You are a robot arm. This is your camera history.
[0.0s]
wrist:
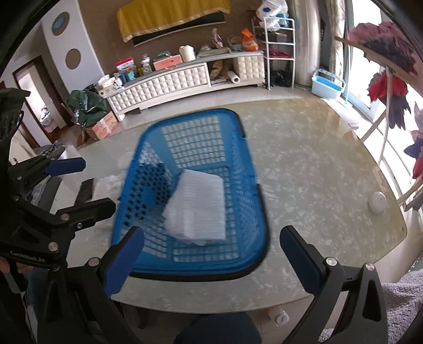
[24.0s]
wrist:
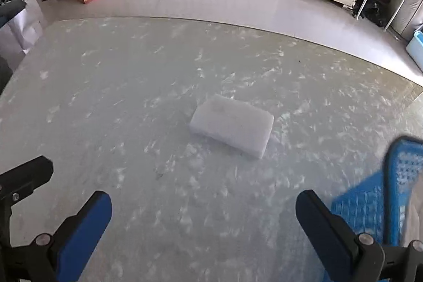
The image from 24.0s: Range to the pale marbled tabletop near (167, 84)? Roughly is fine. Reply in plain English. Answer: The depth is 11 inches.
